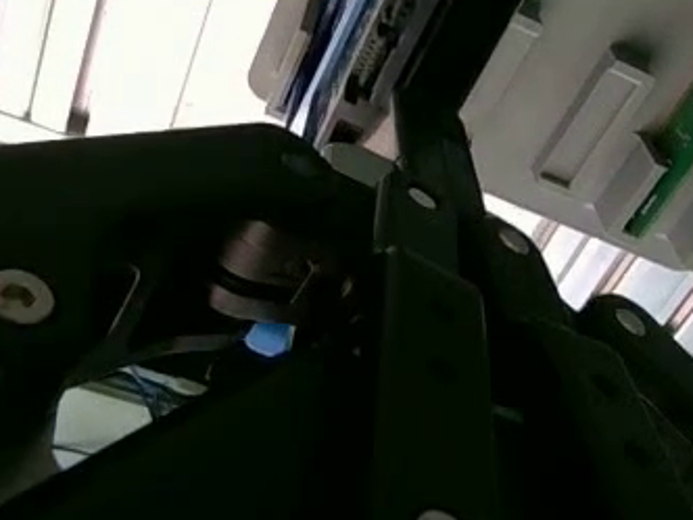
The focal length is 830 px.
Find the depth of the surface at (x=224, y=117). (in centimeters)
33.1 cm
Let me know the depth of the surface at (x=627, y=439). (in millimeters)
87 mm
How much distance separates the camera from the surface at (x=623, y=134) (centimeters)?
31.7 cm
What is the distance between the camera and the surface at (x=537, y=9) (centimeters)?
28.9 cm
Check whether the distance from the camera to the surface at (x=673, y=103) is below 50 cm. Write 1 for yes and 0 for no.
1
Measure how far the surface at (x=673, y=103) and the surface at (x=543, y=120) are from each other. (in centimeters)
4.9 cm
